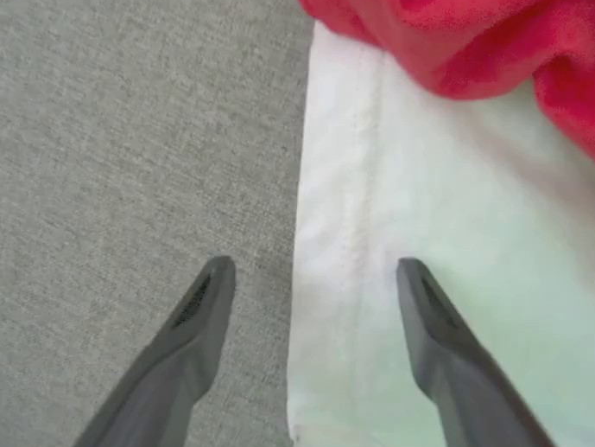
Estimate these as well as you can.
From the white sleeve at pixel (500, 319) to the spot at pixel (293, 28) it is 0.091 m.
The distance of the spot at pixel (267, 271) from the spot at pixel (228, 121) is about 0.042 m.
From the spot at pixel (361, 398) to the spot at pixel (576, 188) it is 0.077 m.
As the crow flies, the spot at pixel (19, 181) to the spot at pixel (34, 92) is 0.027 m.
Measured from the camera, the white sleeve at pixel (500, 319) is 0.104 m away.
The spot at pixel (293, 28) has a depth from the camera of 0.111 m.
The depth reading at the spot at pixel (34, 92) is 0.124 m.
